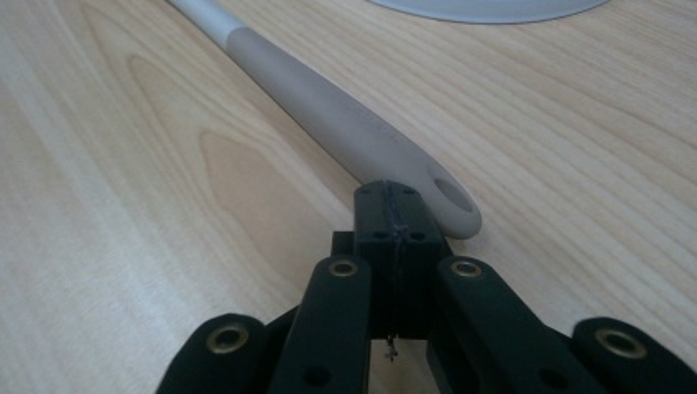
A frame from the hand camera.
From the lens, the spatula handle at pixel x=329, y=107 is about 10 centimetres away.
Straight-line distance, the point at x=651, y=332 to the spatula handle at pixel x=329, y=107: 11 centimetres.
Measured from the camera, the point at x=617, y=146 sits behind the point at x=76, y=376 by 3 centimetres.
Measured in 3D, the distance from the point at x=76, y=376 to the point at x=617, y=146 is 19 centimetres.
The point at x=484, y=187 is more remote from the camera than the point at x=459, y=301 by 6 centimetres.
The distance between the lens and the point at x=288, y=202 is 12 centimetres.
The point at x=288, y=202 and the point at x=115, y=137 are 7 centimetres apart.
